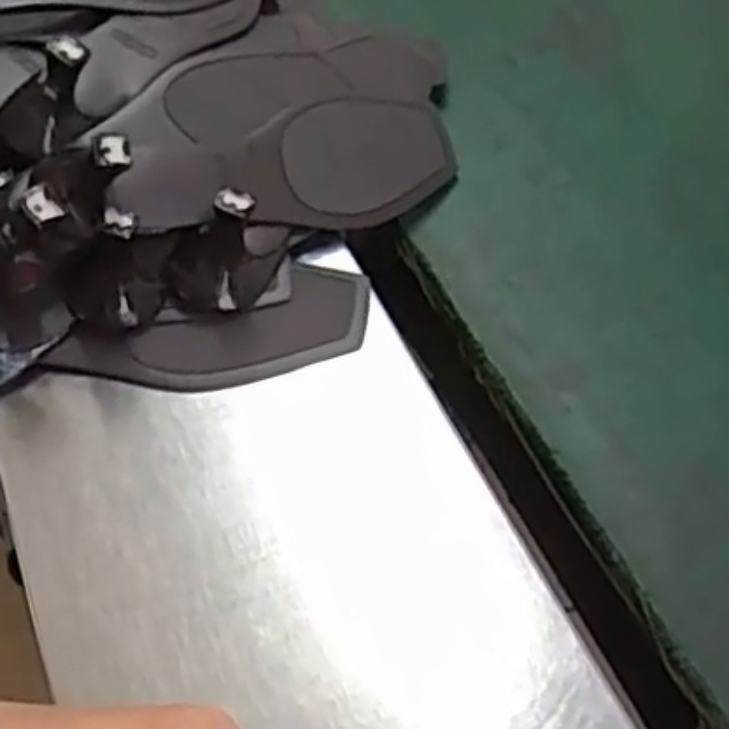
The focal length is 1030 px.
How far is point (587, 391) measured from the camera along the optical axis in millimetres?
499

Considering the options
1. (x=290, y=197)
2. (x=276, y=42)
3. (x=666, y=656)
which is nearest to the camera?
(x=666, y=656)

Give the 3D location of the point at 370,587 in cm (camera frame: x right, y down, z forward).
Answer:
(0.2, 9.0, 41.3)

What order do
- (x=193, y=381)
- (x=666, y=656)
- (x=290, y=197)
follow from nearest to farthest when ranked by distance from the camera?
(x=666, y=656), (x=193, y=381), (x=290, y=197)

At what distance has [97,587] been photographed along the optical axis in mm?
417

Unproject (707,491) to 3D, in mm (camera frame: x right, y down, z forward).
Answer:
(152, 57, 465)

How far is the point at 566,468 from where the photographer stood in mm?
478

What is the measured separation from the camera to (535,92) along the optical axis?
2.075 ft

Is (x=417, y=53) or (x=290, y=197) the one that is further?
(x=417, y=53)

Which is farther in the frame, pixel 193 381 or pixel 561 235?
pixel 561 235

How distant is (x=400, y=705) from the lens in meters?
0.384

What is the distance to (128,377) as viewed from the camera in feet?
1.575

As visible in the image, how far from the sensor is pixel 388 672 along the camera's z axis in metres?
0.392

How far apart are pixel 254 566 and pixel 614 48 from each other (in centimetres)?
41.8

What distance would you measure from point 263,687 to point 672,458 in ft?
0.705

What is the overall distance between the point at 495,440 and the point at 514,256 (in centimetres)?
11.3

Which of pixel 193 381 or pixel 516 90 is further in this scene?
pixel 516 90

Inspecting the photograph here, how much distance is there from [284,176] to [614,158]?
0.195 m

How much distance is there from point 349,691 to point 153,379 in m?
0.175

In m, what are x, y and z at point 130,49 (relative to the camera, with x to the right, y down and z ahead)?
(-0.121, -0.162, 0.534)

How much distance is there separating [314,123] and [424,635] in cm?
28.0

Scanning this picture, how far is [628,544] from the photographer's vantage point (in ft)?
1.471

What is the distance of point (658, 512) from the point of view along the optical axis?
0.458 m
